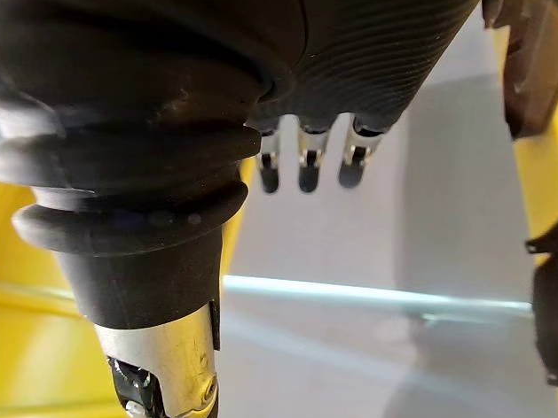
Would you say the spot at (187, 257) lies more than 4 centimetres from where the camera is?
yes

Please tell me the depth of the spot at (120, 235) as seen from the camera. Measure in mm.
Depth: 53 millimetres.

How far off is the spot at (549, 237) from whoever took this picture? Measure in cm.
Roughly 22 centimetres.

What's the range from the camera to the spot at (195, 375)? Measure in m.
Its depth is about 0.09 metres.

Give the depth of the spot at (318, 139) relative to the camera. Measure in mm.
It's 138 millimetres away.

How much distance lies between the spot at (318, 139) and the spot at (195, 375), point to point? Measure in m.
My estimate is 0.12 metres.

